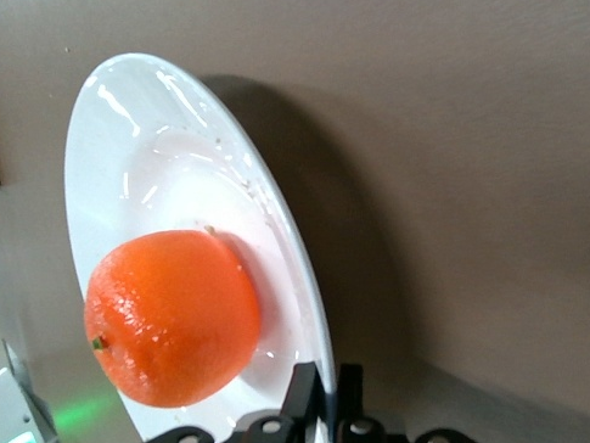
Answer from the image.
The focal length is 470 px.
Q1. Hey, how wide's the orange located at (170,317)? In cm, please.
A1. It measures about 7.3 centimetres.

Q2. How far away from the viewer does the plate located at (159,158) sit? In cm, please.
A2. 22.3 centimetres, roughly.

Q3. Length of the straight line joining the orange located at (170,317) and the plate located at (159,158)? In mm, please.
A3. Somewhere around 80 millimetres.

